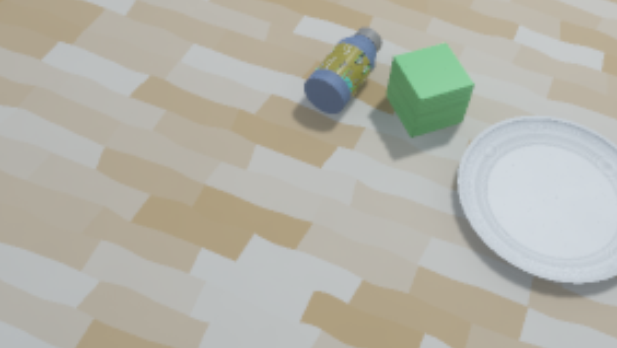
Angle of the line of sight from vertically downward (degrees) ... 35 degrees
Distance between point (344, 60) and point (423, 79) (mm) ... 82 mm
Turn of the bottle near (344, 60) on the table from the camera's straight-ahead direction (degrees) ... 27 degrees
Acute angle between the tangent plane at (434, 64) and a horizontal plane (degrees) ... 0 degrees
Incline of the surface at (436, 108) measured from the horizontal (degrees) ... 89 degrees
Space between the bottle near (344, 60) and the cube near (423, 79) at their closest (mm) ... 21 mm
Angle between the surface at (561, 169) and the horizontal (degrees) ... 0 degrees
